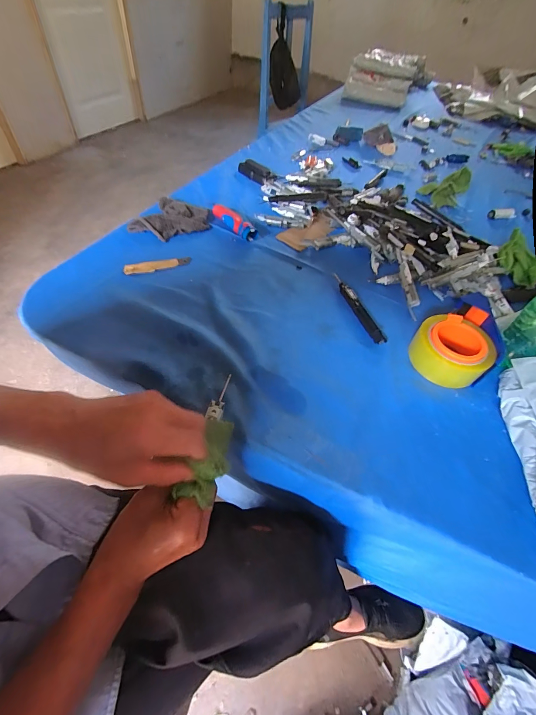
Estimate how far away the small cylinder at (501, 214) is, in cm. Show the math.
Edge pixels: (487, 214), (515, 213)
Actual size ~ 7.2 cm
Apparent size = sqrt((515 - 487)**2 + (214 - 213)**2) = 28 px
Focal length ~ 310 px
Depth = focal length * actual size / apparent size = 310 * 7.2 / 28 = 79.7 cm
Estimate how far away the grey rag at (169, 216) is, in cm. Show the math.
Edge pixels: (127, 227), (210, 210)
Actual size ~ 17.4 cm
Apparent size = sqrt((210 - 127)**2 + (227 - 210)**2) = 85 px
Depth = focal length * actual size / apparent size = 310 * 17.4 / 85 = 63.5 cm
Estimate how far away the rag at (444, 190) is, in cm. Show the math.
Edge pixels: (418, 194), (470, 170)
Actual size ~ 15.0 cm
Apparent size = sqrt((470 - 418)**2 + (194 - 170)**2) = 57 px
Depth = focal length * actual size / apparent size = 310 * 15.0 / 57 = 81.6 cm
